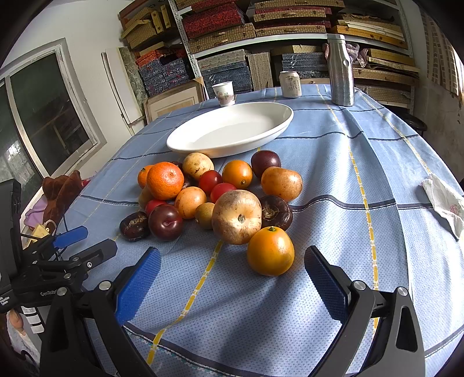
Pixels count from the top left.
(1) How far is the pale round fruit @ 192,197 from where the picture was taken?
Solution: 199 mm
(2) Before I do anything, I need to know how wide the round tan fruit @ 235,220 is.
Solution: 39 mm
(3) How far off is the round tan fruit @ 235,220 from whoever took this picture?
Solution: 136 mm
(4) i need the depth for the orange fruit @ 165,178
Solution: 195 mm
(5) How much distance separates the camera from the plate @ 237,128?
Solution: 362 mm
